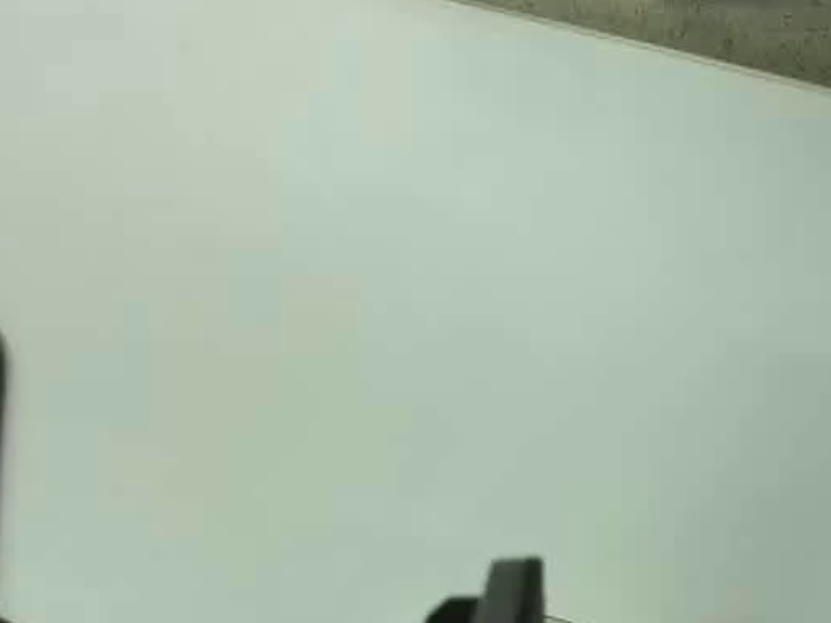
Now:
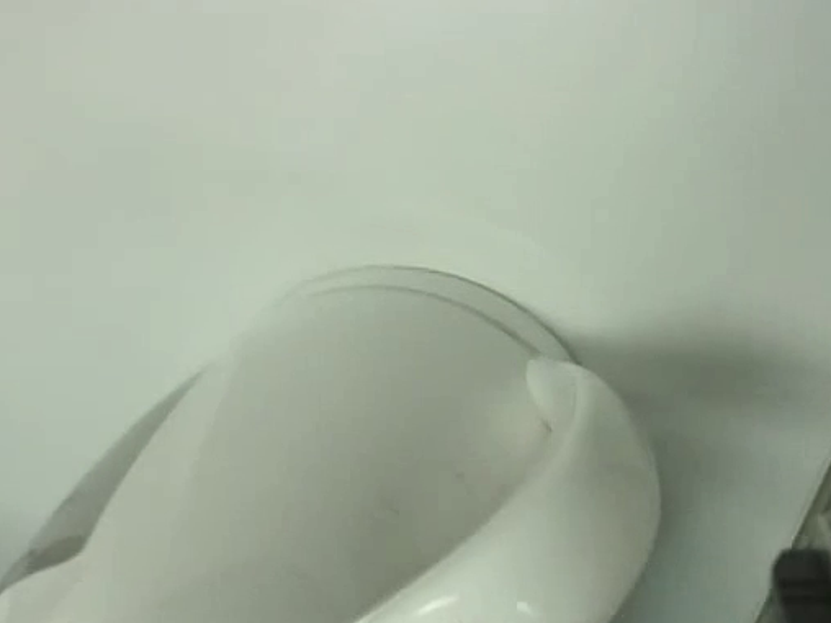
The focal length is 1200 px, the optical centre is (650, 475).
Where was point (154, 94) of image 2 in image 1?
[338, 501]
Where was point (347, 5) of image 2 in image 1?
[469, 436]
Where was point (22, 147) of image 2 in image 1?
[247, 541]
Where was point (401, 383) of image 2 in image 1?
out of view
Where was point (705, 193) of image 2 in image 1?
[731, 549]
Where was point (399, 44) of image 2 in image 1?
[506, 460]
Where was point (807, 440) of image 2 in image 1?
out of view
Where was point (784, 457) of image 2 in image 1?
out of view
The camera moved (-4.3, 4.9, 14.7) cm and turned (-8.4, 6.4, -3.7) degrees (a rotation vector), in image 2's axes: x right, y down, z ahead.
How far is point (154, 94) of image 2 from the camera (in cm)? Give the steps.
Same point in image 1: (338, 501)
Lens distortion: small
Corrected for the turn = (338, 501) rotated by (8.4, -6.4, 3.7) degrees = (191, 296)
Shift in y = 296 − 94 = 202 px
Pixels from centre = 296 − 475 = -179 px
Depth = (focal length × move down − pixels from centre × move ahead) / shift = (1200 × 4.9 − (-179) × 14.7) / 202 = (5880 − (-2631.3)) / 202 = 8511.3 / 202 = 42.1 cm
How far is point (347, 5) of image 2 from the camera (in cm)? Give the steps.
Same point in image 1: (469, 436)
Lens distortion: small
Corrected for the turn = (469, 436) rotated by (8.4, -6.4, 3.7) degrees = (333, 238)
Shift in y = 238 − 5 = 233 px
Pixels from centre = 238 − 475 = -237 px
Depth = (focal length × move down − pixels from centre × move ahead) / shift = (1200 × 4.9 − (-237) × 14.7) / 233 = (5880 − (-3483.9)) / 233 = 9363.9 / 233 = 40.2 cm
